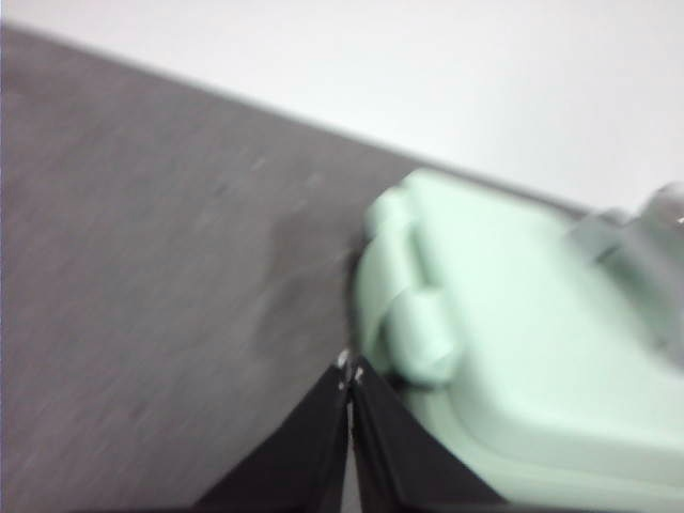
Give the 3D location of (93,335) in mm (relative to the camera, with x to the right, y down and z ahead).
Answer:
(-143, 44, 271)

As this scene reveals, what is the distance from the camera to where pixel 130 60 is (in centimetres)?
64.0

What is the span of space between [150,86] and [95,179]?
10.09 inches

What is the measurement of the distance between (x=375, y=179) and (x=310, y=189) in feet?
0.38

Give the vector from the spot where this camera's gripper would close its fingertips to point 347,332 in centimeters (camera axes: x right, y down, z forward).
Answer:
(-0.3, 2.5, 22.6)

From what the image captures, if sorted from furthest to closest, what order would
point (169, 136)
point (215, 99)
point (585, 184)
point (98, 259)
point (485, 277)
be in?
point (585, 184) → point (215, 99) → point (169, 136) → point (98, 259) → point (485, 277)

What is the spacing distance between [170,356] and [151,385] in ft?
0.07

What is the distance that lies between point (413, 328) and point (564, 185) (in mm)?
652

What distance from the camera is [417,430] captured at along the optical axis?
85 millimetres

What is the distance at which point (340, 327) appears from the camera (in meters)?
0.35

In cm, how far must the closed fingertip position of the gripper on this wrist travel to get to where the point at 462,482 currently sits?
5.5

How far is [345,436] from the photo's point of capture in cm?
10.8

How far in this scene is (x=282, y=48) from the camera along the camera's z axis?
649 mm

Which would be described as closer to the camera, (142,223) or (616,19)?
(142,223)

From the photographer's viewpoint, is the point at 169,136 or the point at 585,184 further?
the point at 585,184

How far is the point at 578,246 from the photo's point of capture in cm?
38.2

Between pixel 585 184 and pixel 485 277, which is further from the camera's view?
pixel 585 184

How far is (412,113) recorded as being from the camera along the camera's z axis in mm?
714

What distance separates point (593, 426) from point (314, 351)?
16.8 cm

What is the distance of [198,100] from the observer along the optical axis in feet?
2.03

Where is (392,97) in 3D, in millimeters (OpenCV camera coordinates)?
(61, -229, 700)

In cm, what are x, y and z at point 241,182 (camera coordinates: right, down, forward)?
(-10.8, -7.4, 48.1)

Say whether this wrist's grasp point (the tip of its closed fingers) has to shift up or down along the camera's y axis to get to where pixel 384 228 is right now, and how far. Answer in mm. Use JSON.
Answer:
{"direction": "up", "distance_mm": 50}

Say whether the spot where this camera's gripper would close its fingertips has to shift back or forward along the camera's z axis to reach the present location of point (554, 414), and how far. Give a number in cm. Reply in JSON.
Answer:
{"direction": "forward", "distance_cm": 10.0}

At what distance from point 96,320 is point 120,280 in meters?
0.04

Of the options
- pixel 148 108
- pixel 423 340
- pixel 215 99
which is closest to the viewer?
pixel 423 340

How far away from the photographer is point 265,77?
2.192ft
